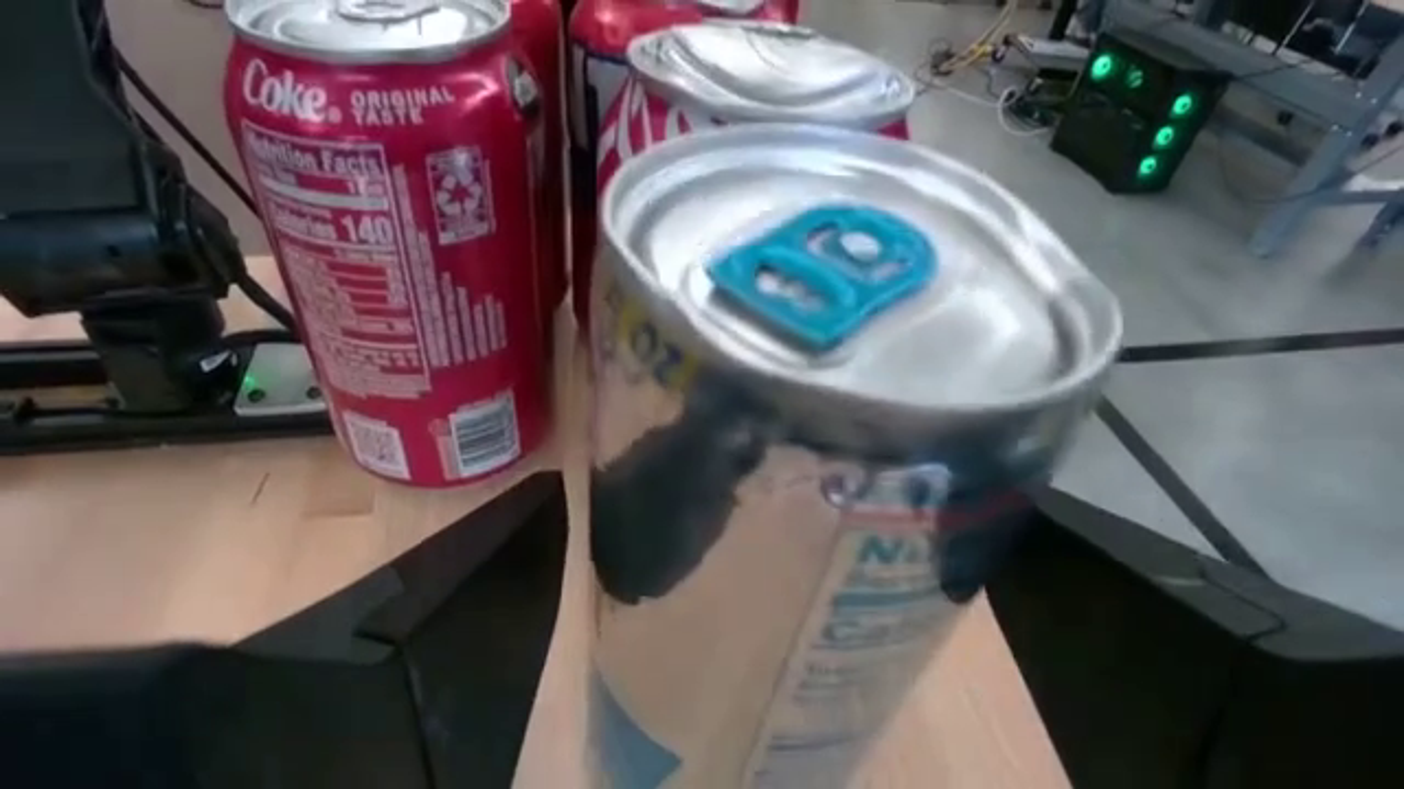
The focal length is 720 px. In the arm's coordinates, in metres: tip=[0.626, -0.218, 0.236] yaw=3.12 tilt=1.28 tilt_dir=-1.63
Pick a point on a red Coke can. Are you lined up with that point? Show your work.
Red Coke can: at (395, 242)
Where the gripper would land if lowered vertically: below the image
Gap right in the image ≈ -0.078 m
Gap up in the image ≈ 0.065 m
Image right, in the arm's axes = (cos(yaw), sin(yaw)) = (cos(3.12), sin(3.12)) = (-1.000, 0.022)
Image up, in the arm's axes = (-sin(yaw), cos(yaw)) = (-0.022, -1.000)
Move = gap right × image right + gap up × image up = -0.078 × (-1.000, 0.022) + 0.065 × (-0.022, -1.000) = (0.077, -0.067) m
New position = tip + move = (0.626, -0.218) + (0.077, -0.067) = (0.703, -0.285) m
Distance to move = √(0.077² + (-0.067)²) = 0.102 m
Lined up (within 0.02 m)? 0.102 ≥ 0.02, so no
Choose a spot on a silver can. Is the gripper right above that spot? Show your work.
Silver can: at (823, 417)
Where the gripper would land if lowered vertically: below the image
Gap right in the image ≈ -0.004 m
Gap up in the image ≈ -0.022 m, ignoring height (the point only appears above the landing spot because of the viewpoint)
Image right, in the arm's axes = (cos(yaw), sin(yaw)) = (cos(3.12), sin(3.12)) = (-1.000, 0.022)
Image up, in the arm's axes = (-sin(yaw), cos(yaw)) = (-0.022, -1.000)
Move = gap right × image right + gap up × image up = -0.004 × (-1.000, 0.022) + (-0.022) × (-0.022, -1.000) = (0.004, 0.022) m
New position = tip + move = (0.626, -0.218) + (0.004, 0.022) = (0.630, -0.196) m
Distance to move = √(0.004² + 0.022²) = 0.022 m
Lined up (within 0.02 m)? 0.022 ≥ 0.02, so no
